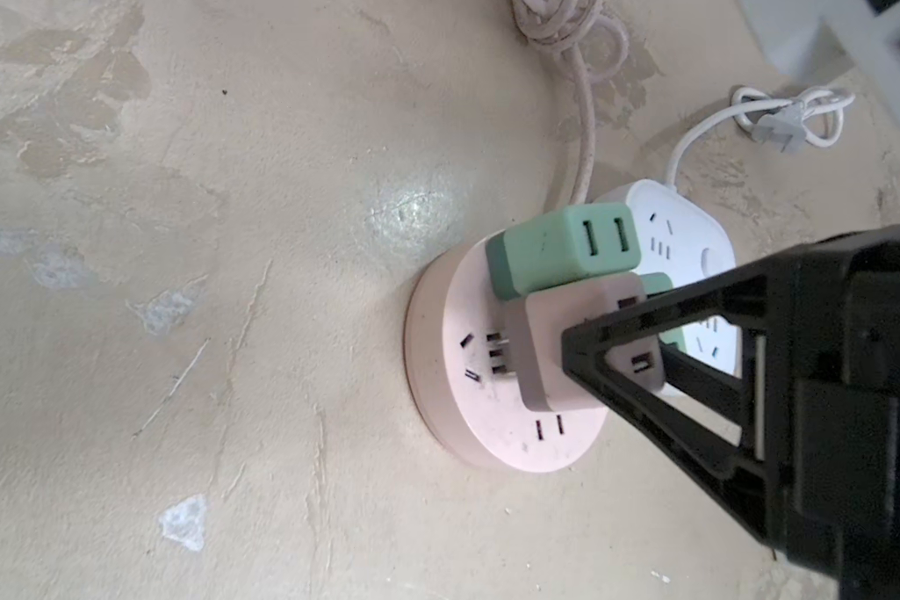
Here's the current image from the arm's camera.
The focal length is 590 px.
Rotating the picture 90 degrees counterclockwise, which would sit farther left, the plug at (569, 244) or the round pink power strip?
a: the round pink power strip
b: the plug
b
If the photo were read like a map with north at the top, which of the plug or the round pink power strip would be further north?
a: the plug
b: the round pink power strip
a
